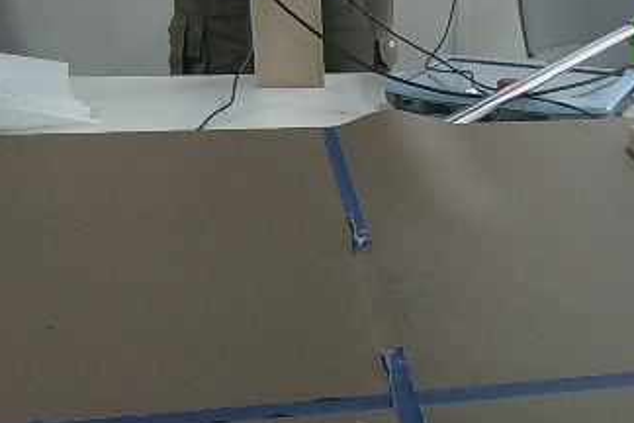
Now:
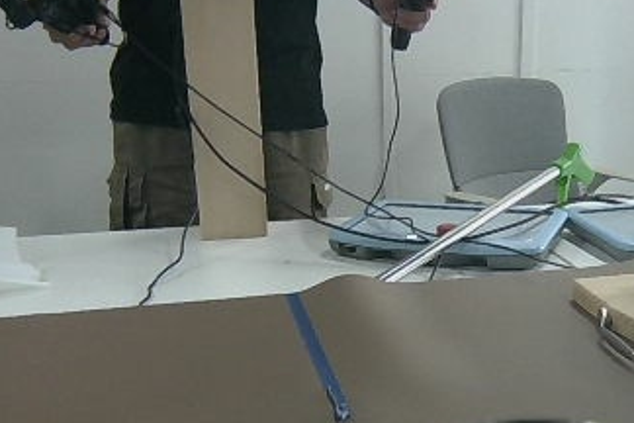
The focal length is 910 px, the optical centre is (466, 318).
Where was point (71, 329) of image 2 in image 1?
[95, 148]
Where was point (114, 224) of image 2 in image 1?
[173, 73]
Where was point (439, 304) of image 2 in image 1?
[480, 142]
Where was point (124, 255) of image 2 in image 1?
[176, 98]
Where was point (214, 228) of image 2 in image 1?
[269, 75]
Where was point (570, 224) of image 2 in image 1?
out of view
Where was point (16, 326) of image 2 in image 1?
[41, 142]
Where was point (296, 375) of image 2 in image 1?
[319, 202]
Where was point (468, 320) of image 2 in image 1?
[511, 161]
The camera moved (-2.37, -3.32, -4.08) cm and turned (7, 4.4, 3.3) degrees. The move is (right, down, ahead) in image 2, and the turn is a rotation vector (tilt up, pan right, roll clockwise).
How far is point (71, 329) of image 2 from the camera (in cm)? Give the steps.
Match in image 1: (95, 148)
Lens distortion: small
Without the rotation = (95, 148) rotated by (-7, -4.4, -3.3) degrees = (10, 281)
Parallax in x = 10 − 71 = -61 px
Pixels from centre = 10 − 466 = -456 px
Depth = (focal length × move right − pixels from centre × move ahead) / parallax = (910 × (-2.37) − (-456) × (-4.08)) / (-61) = (-2156.7 − 1860.48) / (-61) = -4017.18 / (-61) = 65.9 cm
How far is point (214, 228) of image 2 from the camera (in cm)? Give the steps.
Match in image 1: (269, 75)
Lens distortion: small
Without the rotation = (269, 75) rotated by (-7, -4.4, -3.3) degrees = (190, 201)
Parallax in y = 201 − 228 = -27 px
Pixels from centre = 201 − 318 = -117 px
Depth = (focal length × move down − pixels from centre × move ahead) / parallax = (910 × (-3.32) − (-117) × (-4.08)) / (-27) = (-3021.2 − 477.36) / (-27) = -3498.56 / (-27) = 129.6 cm
